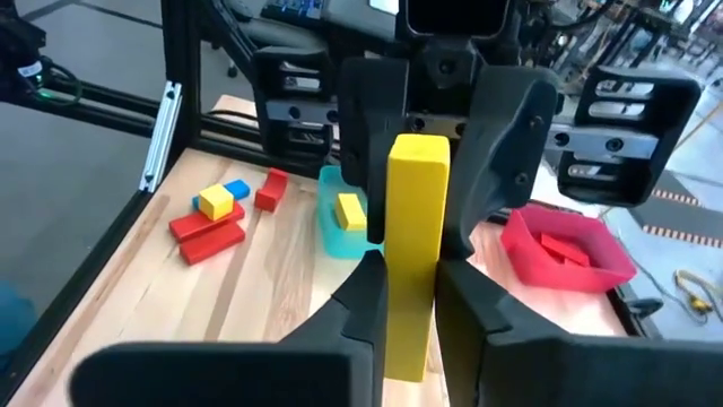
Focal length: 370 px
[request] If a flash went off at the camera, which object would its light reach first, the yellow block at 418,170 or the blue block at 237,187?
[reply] the yellow block
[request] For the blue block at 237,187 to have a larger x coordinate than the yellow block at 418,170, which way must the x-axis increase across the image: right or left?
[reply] left
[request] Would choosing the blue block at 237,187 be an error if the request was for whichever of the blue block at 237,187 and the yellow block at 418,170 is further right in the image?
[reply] yes
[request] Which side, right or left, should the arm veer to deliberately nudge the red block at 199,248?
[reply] left
